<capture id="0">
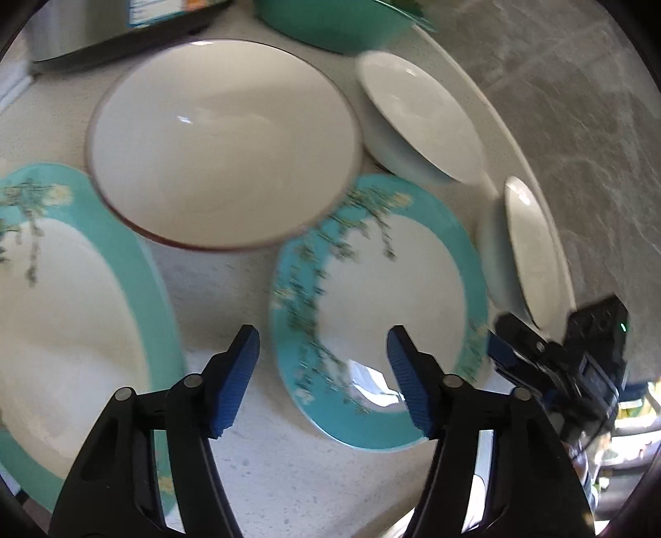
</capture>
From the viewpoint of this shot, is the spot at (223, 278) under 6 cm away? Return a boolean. false
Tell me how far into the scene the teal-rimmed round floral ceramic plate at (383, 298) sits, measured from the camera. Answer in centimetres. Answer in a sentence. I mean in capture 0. The z-distance from the camera to the teal-rimmed round floral ceramic plate at (383, 298) is 17.6 cm.
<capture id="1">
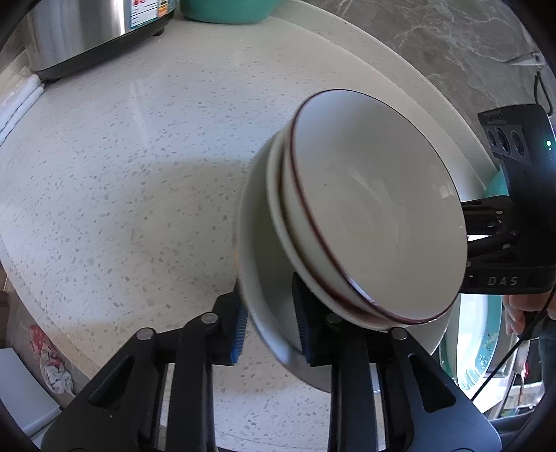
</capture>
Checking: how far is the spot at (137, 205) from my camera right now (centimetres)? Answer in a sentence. The depth of the spot at (137, 205) is 14.7 cm.
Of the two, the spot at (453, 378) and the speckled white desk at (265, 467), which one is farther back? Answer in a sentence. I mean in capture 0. Seen from the camera, of the spot at (453, 378) and the speckled white desk at (265, 467) the further one is the speckled white desk at (265, 467).
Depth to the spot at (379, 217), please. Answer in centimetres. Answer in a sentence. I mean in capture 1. Measured from the camera, the spot at (379, 217) is 14.2 cm away.
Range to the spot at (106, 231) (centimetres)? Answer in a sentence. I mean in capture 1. By my estimate, the spot at (106, 231) is 13.3 cm from the camera.
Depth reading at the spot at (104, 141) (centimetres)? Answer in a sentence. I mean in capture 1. The camera sees the spot at (104, 141) at a depth of 14.6 cm.
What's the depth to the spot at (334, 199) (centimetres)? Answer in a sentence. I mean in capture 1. The distance between the camera and the spot at (334, 199) comes out to 13.5 cm.
